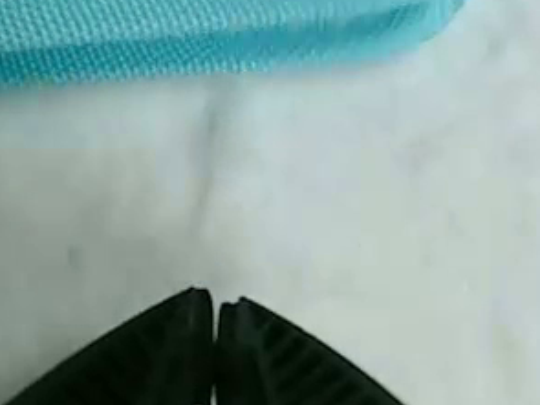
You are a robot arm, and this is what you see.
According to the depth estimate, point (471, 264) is 16.5cm from the camera.
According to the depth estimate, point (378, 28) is 16.9cm from the camera.
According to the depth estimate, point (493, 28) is 17.5cm from the camera.
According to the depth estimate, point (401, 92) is 17.1cm from the camera.
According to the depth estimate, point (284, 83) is 16.8cm from the camera.
